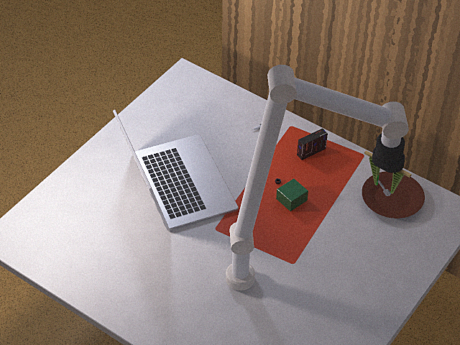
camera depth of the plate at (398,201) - 3.2 meters.
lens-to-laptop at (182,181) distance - 3.2 meters.
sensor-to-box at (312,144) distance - 3.3 meters.
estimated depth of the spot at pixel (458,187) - 3.5 meters.
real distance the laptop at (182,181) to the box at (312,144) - 0.4 meters.
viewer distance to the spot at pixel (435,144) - 3.5 meters.
